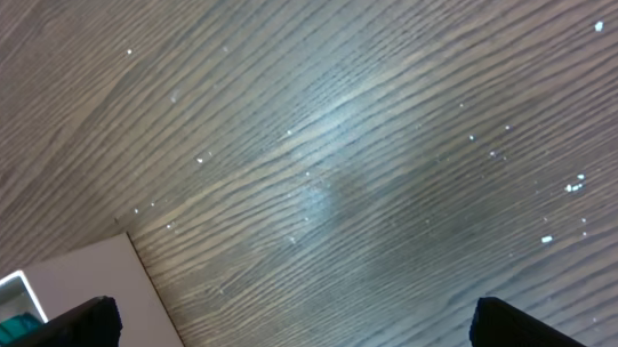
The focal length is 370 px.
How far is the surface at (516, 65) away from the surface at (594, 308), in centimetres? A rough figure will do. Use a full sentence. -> The direct distance between the surface at (516, 65) and the surface at (594, 308) works out to 17 centimetres.
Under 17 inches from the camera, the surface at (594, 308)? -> Yes.
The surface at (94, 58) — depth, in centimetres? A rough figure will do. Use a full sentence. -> Measured from the camera, the surface at (94, 58) is 31 centimetres away.
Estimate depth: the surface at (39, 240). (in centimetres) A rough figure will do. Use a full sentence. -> The distance from the camera to the surface at (39, 240) is 34 centimetres.
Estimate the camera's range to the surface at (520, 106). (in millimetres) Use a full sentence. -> Relative to the camera, the surface at (520, 106) sits at a depth of 257 millimetres.
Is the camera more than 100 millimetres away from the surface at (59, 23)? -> Yes.
